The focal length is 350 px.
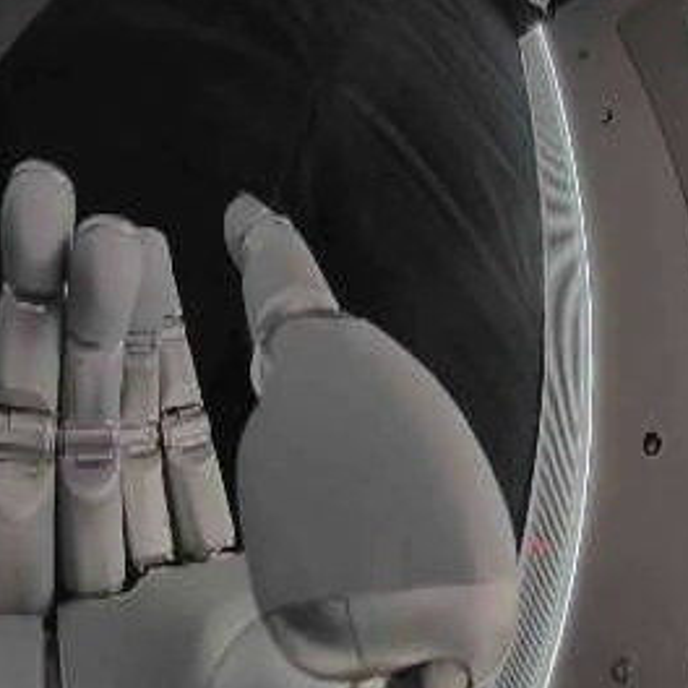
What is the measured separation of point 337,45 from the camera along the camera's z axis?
88.7 centimetres

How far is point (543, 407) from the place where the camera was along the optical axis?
1.451 meters

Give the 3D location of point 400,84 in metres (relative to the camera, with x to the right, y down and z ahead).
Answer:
(0.220, -0.669, 1.050)

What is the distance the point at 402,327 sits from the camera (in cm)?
90.8

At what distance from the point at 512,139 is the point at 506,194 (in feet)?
1.202

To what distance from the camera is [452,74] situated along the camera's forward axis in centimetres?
130.5

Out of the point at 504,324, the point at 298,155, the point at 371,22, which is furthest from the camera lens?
the point at 504,324

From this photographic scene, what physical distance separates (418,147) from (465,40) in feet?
2.907

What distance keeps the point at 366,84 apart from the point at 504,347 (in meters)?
0.853

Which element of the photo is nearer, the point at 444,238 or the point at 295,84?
the point at 295,84

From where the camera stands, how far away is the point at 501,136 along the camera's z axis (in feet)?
4.997

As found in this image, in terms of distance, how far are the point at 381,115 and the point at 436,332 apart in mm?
519

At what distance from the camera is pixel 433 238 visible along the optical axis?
104.6 cm

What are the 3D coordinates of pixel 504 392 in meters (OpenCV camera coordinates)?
(0.585, 0.133, 1.230)

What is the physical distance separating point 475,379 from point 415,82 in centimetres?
81.4

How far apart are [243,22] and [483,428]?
1.145 m

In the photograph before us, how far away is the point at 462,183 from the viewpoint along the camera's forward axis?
3.957 feet

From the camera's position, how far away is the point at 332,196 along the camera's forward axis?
31.58 inches

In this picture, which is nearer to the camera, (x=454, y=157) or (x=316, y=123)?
(x=316, y=123)

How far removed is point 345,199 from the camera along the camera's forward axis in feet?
2.714

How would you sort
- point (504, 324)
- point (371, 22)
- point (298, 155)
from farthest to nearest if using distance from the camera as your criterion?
1. point (504, 324)
2. point (371, 22)
3. point (298, 155)

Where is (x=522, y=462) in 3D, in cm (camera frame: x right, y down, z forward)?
(71.2, 35.3, 129.0)
